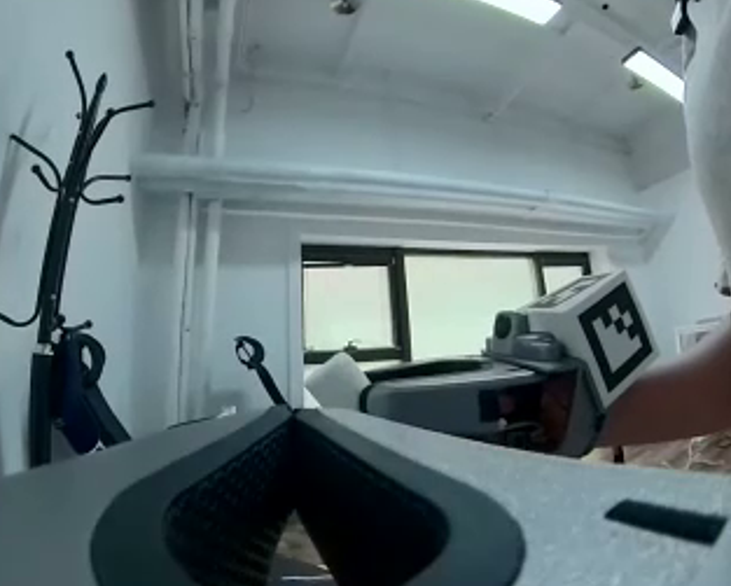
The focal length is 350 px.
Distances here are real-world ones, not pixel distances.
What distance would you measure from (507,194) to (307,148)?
1624 mm

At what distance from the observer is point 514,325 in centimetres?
26.0

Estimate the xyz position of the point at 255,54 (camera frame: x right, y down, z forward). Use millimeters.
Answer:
(-855, -1967, 2389)

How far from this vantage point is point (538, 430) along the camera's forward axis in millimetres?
213

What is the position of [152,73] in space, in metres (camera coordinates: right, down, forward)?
(-1.406, -1.477, 1.802)

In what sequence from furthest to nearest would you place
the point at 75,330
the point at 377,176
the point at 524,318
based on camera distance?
1. the point at 377,176
2. the point at 75,330
3. the point at 524,318

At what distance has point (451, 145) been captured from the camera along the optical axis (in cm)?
301.9

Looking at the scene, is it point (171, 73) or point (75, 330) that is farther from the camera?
point (171, 73)

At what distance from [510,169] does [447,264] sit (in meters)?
1.12

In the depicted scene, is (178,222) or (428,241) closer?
(178,222)

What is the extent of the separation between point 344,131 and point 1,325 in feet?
8.39

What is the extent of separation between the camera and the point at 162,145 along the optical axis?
2.01 meters

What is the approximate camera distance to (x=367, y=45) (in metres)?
2.49

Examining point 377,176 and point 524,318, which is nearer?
point 524,318

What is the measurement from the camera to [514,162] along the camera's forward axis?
3.29 metres

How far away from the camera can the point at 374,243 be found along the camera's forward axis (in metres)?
2.93

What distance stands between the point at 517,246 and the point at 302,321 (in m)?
2.31

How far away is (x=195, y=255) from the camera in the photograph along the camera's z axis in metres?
2.11

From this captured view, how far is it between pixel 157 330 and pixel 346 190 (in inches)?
61.43

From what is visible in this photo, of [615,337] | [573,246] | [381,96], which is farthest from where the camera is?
[573,246]

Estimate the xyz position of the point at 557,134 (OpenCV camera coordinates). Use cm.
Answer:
(230.8, -176.6, 372.5)

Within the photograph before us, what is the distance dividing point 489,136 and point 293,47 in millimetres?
2051

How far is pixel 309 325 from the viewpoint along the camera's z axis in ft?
9.12
